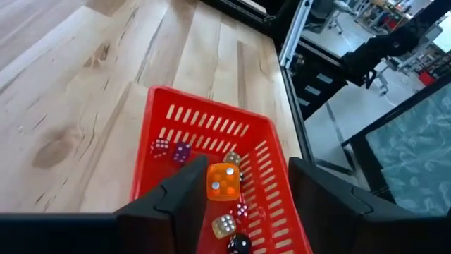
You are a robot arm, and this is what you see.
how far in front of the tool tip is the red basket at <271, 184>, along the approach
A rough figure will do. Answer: 6 centimeters.
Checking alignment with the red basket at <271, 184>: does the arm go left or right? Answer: Right.
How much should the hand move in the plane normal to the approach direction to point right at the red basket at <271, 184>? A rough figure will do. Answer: 3 centimeters right / 5 centimeters down.
